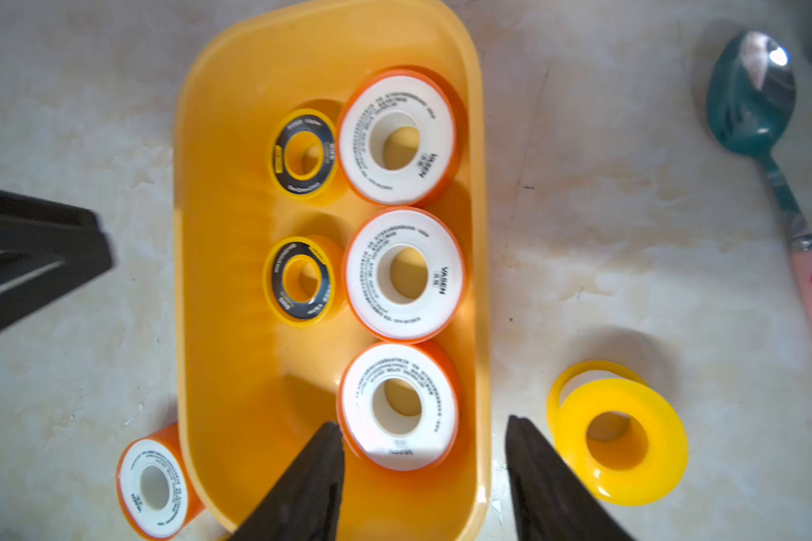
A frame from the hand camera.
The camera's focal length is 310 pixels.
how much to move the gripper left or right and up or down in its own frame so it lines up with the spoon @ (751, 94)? In the gripper's frame, pointing the fingers straight at the spoon @ (751, 94) calls for a shift of 14.8 cm right and 8.8 cm up.
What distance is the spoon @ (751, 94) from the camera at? From the lens, the spoon @ (751, 94) is about 14.2 cm away.
